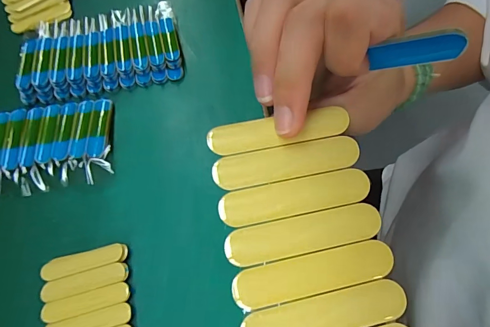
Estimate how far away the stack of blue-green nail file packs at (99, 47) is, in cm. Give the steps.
Edge pixels: (15, 78), (181, 47)
True size ≈ 17.2 cm
Size in pixels = √((181 - 15)² + (78 - 47)²) = 169 px
Focal length ≈ 350 px
Depth = focal length × true size / size in pixels = 350 × 17.2 / 169 = 35.6 cm
